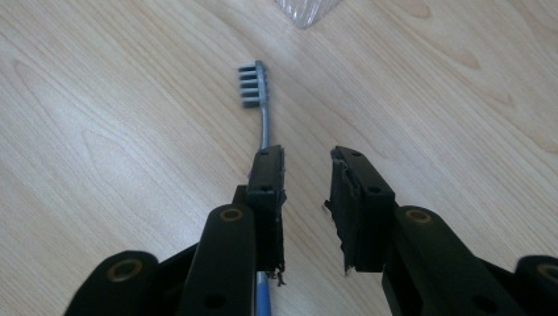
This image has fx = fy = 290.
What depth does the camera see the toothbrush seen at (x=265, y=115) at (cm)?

About 18.0 centimetres

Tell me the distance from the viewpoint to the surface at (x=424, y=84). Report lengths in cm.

About 19.7 centimetres

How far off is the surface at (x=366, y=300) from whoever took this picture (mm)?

About 188 millimetres

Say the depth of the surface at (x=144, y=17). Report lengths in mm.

About 183 millimetres

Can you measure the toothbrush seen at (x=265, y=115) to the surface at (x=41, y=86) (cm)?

About 14.0 centimetres

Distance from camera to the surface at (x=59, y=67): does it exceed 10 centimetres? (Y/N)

Y

